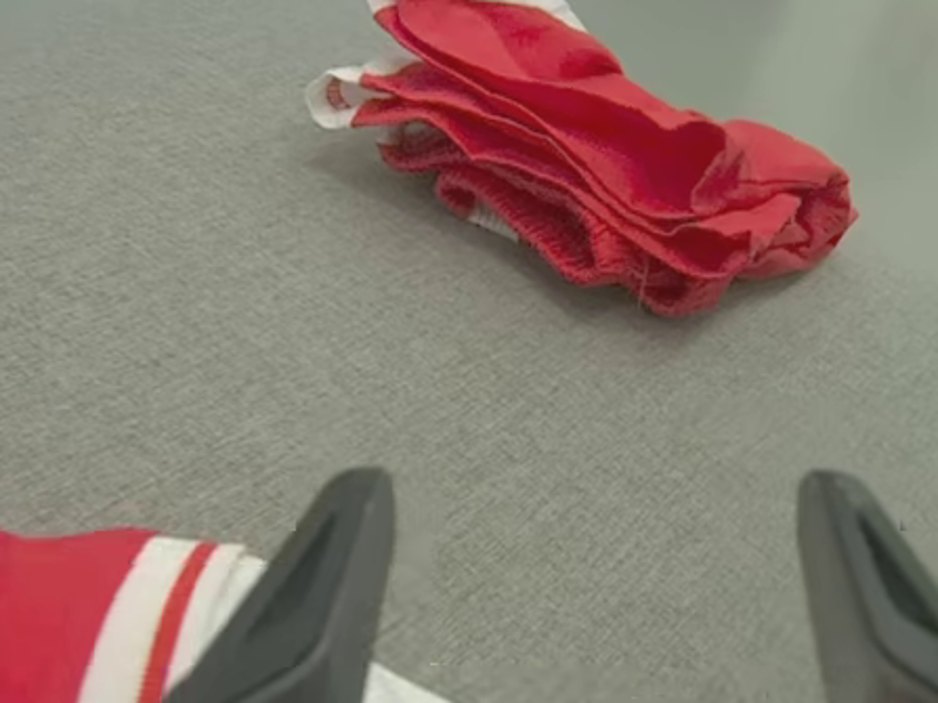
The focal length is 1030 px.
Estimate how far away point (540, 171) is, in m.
0.310
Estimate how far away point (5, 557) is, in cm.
17.9
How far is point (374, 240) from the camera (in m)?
0.323
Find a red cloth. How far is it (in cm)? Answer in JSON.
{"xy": [662, 200], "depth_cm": 31.3}
